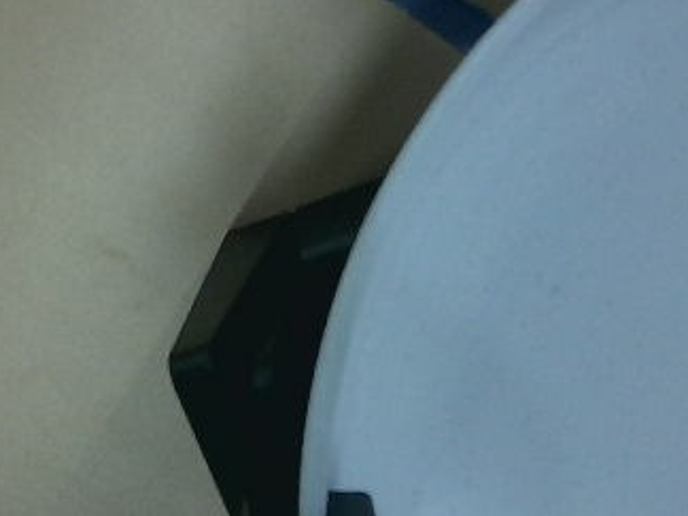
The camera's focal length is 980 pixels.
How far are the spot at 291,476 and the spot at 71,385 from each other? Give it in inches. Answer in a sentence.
The estimated distance from the spot at 71,385 to the spot at 291,476 is 3.1 inches.
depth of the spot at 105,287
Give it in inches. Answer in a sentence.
The distance between the lens and the spot at 105,287 is 9.2 inches.
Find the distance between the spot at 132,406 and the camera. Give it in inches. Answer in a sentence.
The spot at 132,406 sits 9.6 inches from the camera.
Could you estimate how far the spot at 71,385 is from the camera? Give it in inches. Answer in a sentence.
From where the picture was taken, the spot at 71,385 is about 9.5 inches away.
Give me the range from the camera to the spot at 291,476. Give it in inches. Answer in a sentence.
The spot at 291,476 sits 7.4 inches from the camera.
